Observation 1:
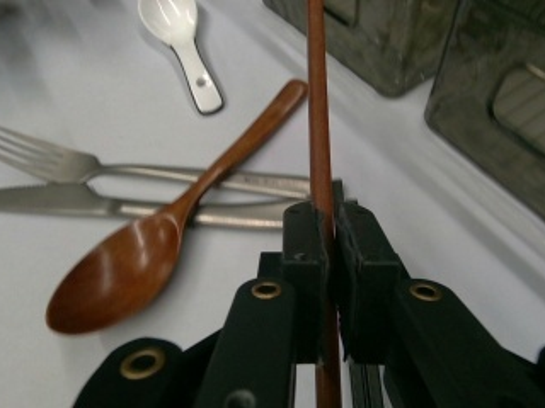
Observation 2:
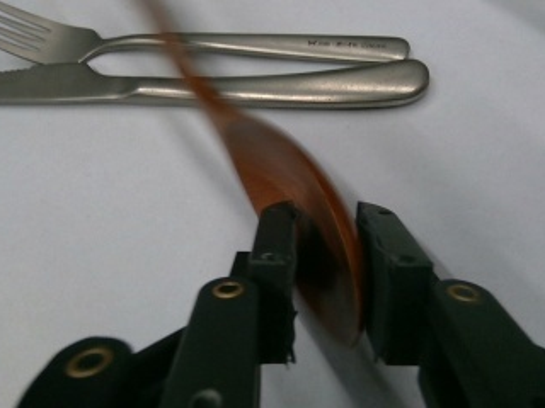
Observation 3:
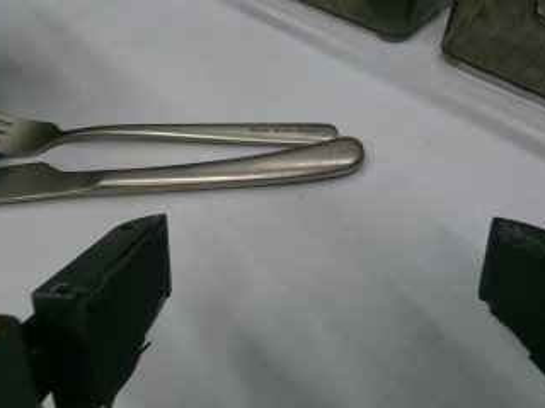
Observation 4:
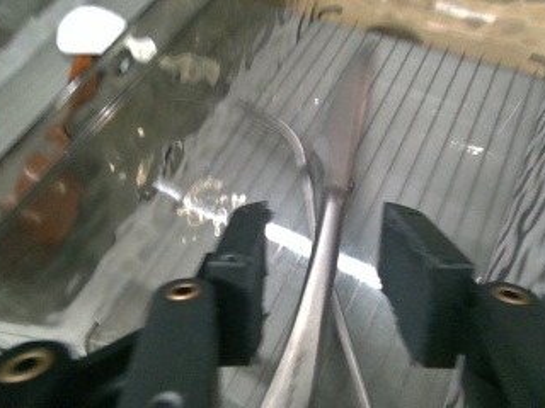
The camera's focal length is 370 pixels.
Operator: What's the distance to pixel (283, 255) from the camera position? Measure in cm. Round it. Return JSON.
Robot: {"estimate_cm": 18}
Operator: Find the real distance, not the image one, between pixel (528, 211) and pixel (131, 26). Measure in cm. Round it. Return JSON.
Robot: {"estimate_cm": 18}
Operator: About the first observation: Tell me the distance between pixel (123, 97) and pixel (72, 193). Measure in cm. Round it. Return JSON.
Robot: {"estimate_cm": 8}
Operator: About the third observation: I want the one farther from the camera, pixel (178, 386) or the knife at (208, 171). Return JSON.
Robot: {"estimate": "knife at (208, 171)"}
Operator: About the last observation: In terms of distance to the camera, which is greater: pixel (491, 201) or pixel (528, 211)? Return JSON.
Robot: {"estimate": "pixel (491, 201)"}
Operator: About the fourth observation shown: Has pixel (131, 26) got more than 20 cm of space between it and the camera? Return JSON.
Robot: {"estimate": false}
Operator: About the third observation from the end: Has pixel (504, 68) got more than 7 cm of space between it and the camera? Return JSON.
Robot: {"estimate": true}
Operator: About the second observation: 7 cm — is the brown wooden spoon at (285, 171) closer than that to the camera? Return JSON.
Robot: {"estimate": false}
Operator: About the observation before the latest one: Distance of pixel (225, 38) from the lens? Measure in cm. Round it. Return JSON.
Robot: {"estimate_cm": 22}
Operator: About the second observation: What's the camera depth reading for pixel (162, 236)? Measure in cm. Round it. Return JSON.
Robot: {"estimate_cm": 12}
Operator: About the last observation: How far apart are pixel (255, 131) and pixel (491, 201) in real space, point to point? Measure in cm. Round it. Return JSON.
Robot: {"estimate_cm": 13}
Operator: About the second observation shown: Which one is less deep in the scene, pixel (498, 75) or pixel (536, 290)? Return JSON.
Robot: {"estimate": "pixel (536, 290)"}
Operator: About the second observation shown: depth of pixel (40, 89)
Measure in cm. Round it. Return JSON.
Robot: {"estimate_cm": 15}
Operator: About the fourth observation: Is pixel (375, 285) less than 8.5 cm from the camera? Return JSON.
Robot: {"estimate": false}
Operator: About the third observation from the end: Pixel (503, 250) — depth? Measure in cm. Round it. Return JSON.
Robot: {"estimate_cm": 10}
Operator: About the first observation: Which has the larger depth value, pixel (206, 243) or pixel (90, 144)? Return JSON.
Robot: {"estimate": "pixel (90, 144)"}
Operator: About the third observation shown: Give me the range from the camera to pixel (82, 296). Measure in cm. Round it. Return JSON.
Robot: {"estimate_cm": 6}
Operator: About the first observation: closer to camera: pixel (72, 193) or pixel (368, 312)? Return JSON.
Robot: {"estimate": "pixel (368, 312)"}
